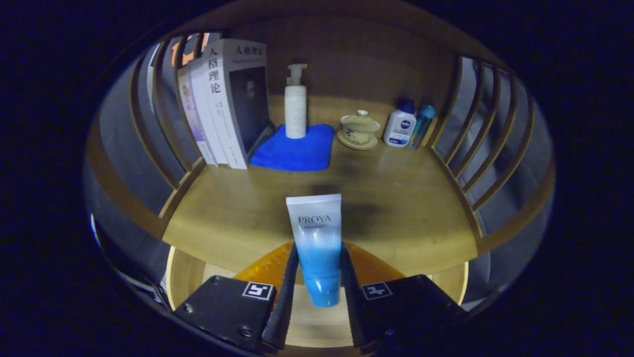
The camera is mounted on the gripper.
Input: depth check: the white pump bottle at <296, 101> vs the saucer at <364, 147>, which is farther
Output: The saucer
Input: What's the camera's distance to the wooden countertop at <406, 223>? Roughly is fine. Don't use digits.
Output: One hundred eighty-five millimetres
Input: Which lies at a shorter distance from the camera: the blue cap at <407, 106> or the point at <257, 235>?
Output: The point at <257, 235>
Input: Which of these is closer to the viewer: the folded blue cloth at <294, 150> or the slim teal bottle at <421, 125>?
Output: The folded blue cloth
Input: From the camera, how far is the point at <254, 70>? Roughly is fine. Don't use digits.
Output: One hundred eighty-eight millimetres
Input: Give me the range from the camera to the point at <432, 150>. Roughly is fine. Don't use digits.
Output: Three hundred twenty-nine millimetres
Input: What's the z-distance of the point at <256, 139> from the camera? Roughly is fine. Don't use digits.
Output: Two hundred seventy-seven millimetres
Input: If I drew a straight line from the white pump bottle at <296, 101> to the slim teal bottle at <421, 125>, how long would it be? Roughly is fine. Don't use digits.
Output: Two hundred eighty-four millimetres
